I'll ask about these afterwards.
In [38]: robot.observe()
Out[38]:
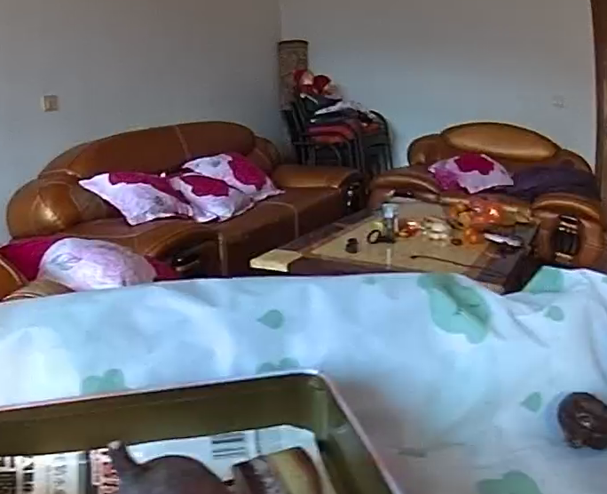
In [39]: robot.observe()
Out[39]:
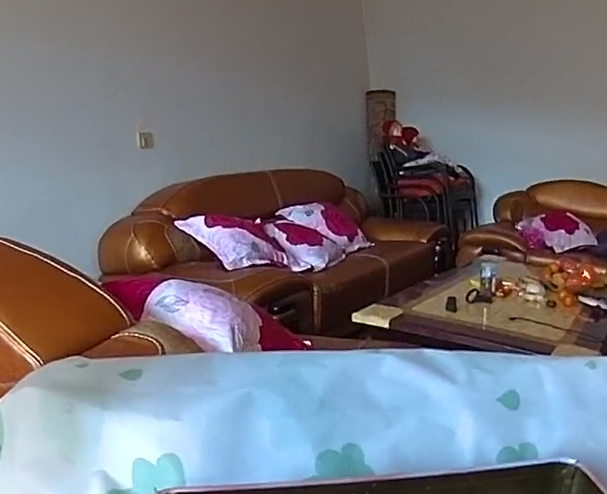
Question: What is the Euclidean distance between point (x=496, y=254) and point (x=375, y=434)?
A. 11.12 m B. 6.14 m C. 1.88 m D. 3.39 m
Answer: D

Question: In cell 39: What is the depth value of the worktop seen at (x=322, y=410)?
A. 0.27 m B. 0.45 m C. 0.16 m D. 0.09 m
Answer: A

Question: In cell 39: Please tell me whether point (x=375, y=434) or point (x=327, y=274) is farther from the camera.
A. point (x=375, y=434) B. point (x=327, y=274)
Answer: B

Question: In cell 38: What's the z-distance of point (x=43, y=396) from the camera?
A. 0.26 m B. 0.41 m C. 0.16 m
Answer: A

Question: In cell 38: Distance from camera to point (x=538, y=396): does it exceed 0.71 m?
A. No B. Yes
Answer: A

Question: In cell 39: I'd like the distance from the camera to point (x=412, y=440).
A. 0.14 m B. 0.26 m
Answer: B

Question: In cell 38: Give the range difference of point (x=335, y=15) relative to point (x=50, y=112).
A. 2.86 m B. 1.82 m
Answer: B

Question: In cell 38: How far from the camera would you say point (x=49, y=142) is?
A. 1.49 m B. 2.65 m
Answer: B

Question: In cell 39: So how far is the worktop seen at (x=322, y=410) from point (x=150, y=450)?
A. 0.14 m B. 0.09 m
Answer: B

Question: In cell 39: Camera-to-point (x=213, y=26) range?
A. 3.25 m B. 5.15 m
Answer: A

